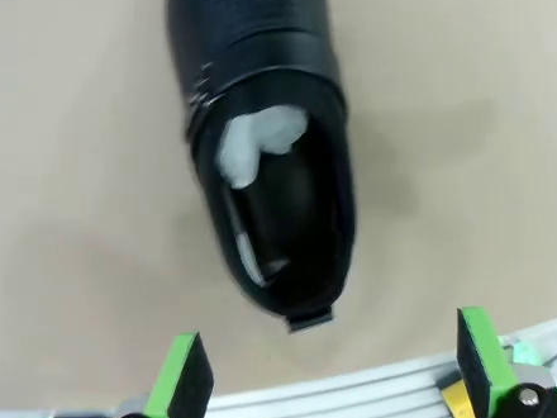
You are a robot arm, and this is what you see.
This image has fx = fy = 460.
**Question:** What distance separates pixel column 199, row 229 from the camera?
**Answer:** 297 millimeters

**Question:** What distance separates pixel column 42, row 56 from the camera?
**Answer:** 256 millimeters

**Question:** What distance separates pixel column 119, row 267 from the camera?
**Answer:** 298 millimeters

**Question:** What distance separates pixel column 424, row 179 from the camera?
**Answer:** 303 millimeters

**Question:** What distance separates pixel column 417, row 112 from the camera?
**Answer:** 290 millimeters

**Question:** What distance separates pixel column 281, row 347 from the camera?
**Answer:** 327 millimeters

